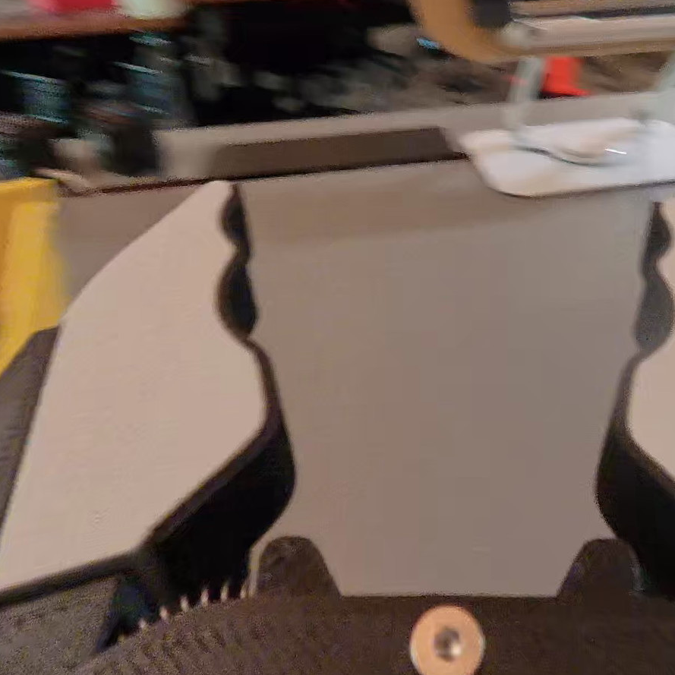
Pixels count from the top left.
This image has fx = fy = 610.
### Looking at this photo, what's the depth of point column 120, row 70 (inches)?
74.7

### Tell me the distance from the viewpoint to point column 428, row 99. Answer in inches.
126.8

### Find the depth of point column 458, row 489. Answer in inches.
10.8

### Which object has the greater depth, point column 343, row 402 or point column 492, row 474?
point column 343, row 402

### camera to point column 657, row 559 distance pls
Answer in inches.
2.8

